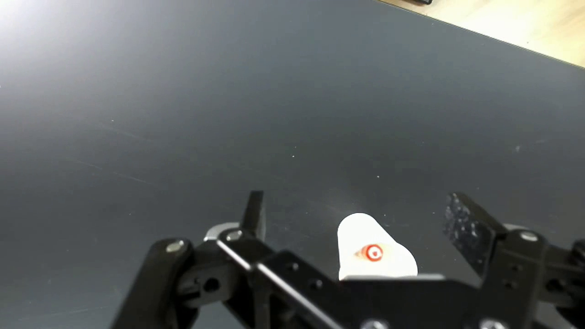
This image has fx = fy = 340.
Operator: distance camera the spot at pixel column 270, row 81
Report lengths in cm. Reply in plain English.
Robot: The spot at pixel column 270, row 81 lies at roughly 42.5 centimetres from the camera.
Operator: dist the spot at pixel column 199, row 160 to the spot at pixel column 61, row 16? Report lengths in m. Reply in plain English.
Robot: In the real scene, the spot at pixel column 199, row 160 and the spot at pixel column 61, row 16 are separated by 0.232 metres, point to point.
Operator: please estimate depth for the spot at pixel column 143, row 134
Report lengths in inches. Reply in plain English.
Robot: The depth of the spot at pixel column 143, row 134 is 17.3 inches.
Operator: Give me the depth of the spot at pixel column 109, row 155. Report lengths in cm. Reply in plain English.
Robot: The estimated depth of the spot at pixel column 109, row 155 from the camera is 44.6 centimetres.
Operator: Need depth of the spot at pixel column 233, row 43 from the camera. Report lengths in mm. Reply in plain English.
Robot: The camera sees the spot at pixel column 233, row 43 at a depth of 411 millimetres.
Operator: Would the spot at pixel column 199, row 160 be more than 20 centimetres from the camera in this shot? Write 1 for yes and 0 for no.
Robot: 1
